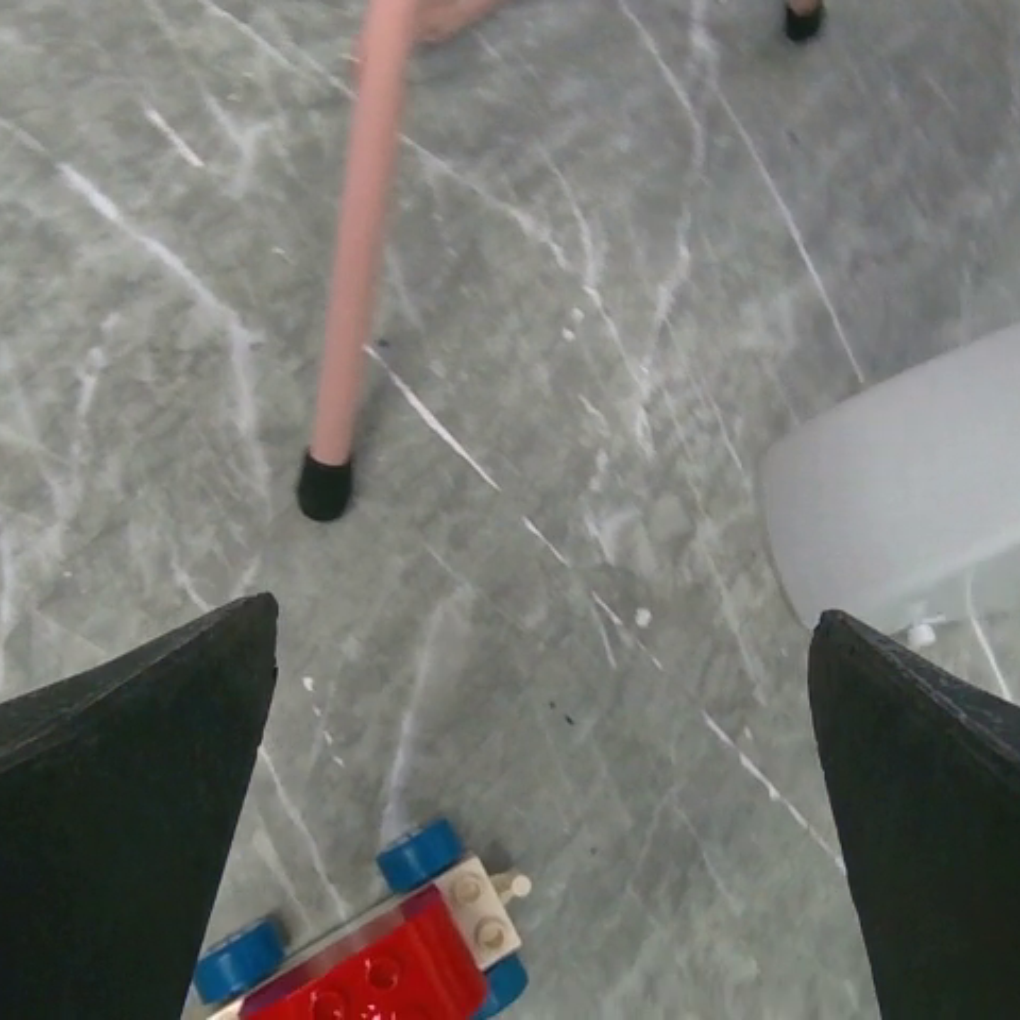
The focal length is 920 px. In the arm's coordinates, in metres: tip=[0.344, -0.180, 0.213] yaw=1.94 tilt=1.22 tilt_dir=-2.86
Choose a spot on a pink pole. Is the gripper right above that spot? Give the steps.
Pink pole: at (332, 426)
Spot straight below the gripper: (435, 730)
Error right in the picture ≈ -0.044 m
Error up in the picture ≈ 0.095 m
Picture right, in the arm's axes = (cos(yaw), sin(yaw)) = (cos(1.94), sin(1.94)) = (-0.361, 0.933)
Picture up, in the arm's axes = (-sin(yaw), cos(yaw)) = (-0.933, -0.361)
Move = error right × picture right + error up × picture up = -0.044 × (-0.361, 0.933) + 0.095 × (-0.933, -0.361) = (-0.073, -0.075) m
New position = tip + move = (0.344, -0.180) + (-0.073, -0.075) = (0.271, -0.255) m
Distance to move = √((-0.073)² + (-0.075)²) = 0.105 m
Lined up (within 0.02 m)? 0.105 ≥ 0.02, so no
